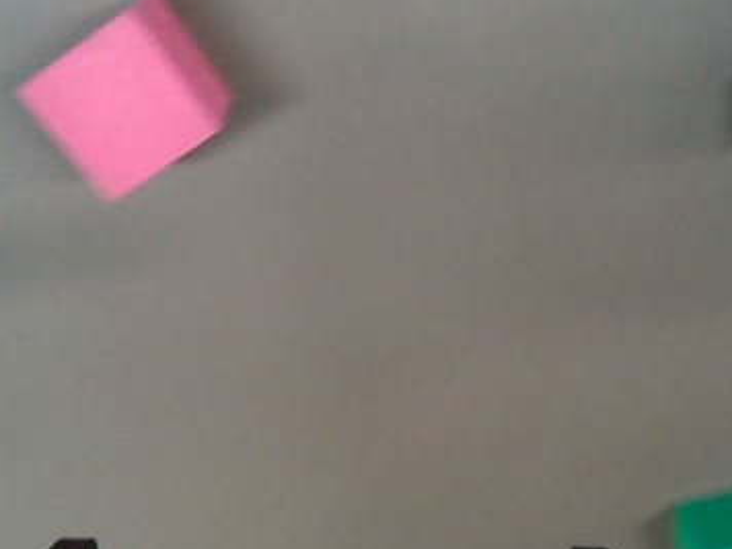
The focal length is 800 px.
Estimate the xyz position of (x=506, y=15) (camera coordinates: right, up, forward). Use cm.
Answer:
(6.7, 12.4, 38.0)

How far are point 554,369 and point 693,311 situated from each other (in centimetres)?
8.8

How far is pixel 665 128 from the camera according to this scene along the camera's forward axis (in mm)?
410

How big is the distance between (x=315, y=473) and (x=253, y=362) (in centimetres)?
9.1

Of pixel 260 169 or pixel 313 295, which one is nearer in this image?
pixel 260 169

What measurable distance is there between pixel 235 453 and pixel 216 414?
31mm

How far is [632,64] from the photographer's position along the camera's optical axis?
1.293ft

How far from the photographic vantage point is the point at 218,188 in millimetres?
414

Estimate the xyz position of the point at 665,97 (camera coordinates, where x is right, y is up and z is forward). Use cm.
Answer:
(15.2, 9.0, 40.2)

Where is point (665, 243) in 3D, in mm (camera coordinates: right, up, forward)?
(167, 17, 441)

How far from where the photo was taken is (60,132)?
336mm

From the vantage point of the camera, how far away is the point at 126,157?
0.341 m

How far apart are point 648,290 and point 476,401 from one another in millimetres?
121

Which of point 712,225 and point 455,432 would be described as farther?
point 455,432

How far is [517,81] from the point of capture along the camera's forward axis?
395 mm

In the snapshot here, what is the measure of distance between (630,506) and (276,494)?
23.7 cm

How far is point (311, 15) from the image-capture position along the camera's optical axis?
1.234 ft

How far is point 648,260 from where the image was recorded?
1.459ft

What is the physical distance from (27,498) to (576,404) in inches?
13.73

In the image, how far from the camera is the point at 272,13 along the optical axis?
375mm

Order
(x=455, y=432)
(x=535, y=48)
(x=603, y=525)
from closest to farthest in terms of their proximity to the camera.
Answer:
(x=535, y=48), (x=455, y=432), (x=603, y=525)

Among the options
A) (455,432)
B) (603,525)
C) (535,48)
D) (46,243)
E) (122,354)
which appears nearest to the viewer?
(535,48)
